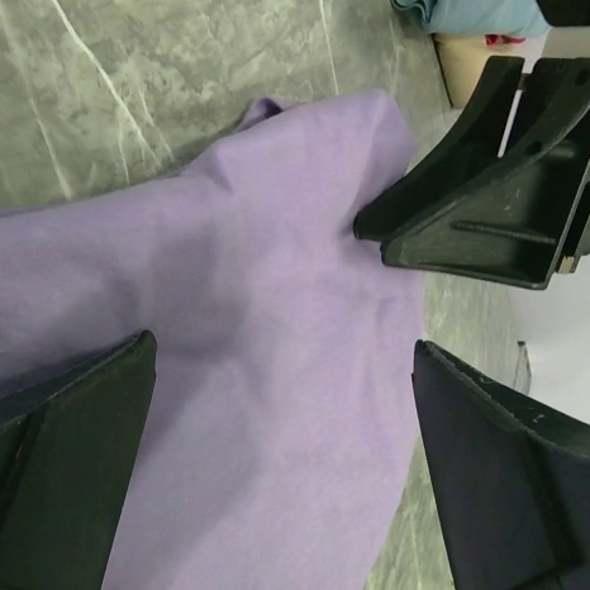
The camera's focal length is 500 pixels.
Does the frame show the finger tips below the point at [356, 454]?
no
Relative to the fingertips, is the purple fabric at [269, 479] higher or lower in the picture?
lower
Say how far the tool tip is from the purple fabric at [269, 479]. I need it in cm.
about 7.1cm
